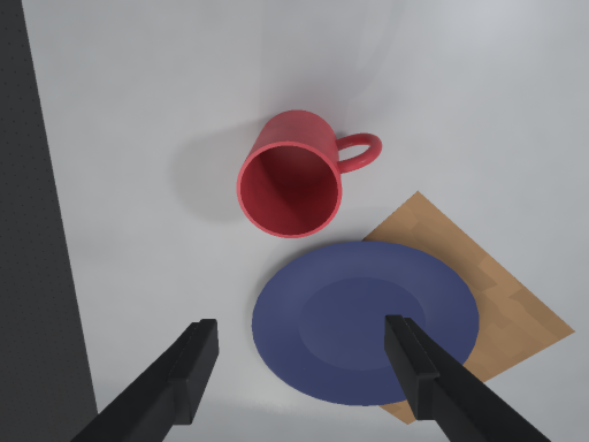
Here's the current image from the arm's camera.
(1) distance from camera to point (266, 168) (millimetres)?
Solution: It's roughly 372 mm from the lens.
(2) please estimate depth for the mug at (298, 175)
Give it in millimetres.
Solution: That's 373 mm.
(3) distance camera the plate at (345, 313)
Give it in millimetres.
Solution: It's about 455 mm away.
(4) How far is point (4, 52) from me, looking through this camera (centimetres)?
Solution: I'd estimate 114 cm.
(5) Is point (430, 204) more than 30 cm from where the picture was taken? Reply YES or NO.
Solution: YES
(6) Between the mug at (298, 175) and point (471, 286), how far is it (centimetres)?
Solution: My estimate is 24 cm.
